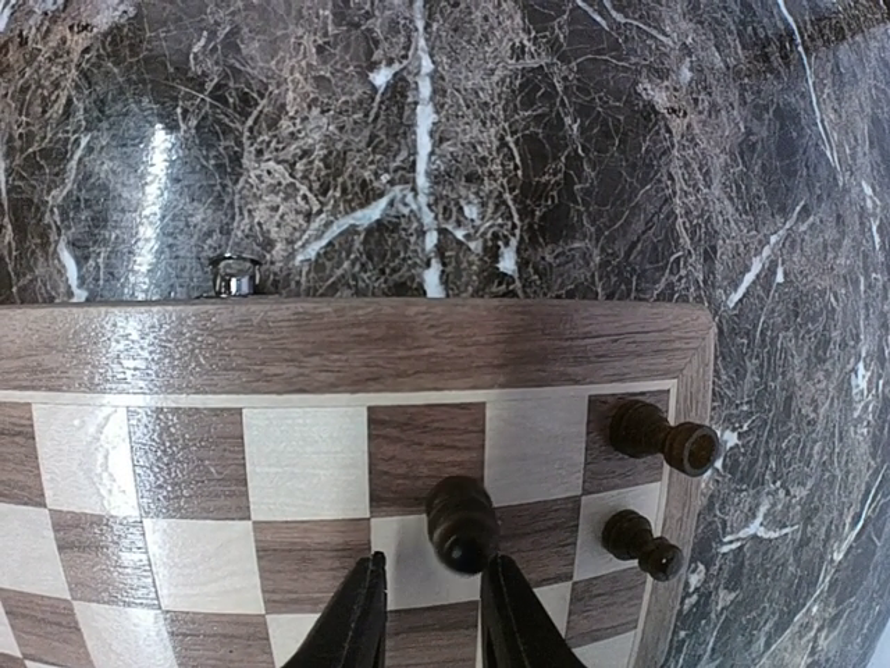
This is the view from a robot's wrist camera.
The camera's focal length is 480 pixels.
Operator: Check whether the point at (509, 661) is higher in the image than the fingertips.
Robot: No.
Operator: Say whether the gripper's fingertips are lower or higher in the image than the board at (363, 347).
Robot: The gripper's fingertips are lower in the image.
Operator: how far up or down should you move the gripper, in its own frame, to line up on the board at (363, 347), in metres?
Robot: Go 0.036 m up.
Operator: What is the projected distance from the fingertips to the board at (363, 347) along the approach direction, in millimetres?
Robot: The board at (363, 347): 39 mm.
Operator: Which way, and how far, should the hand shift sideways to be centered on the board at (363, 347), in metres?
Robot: About 0.017 m to the left.
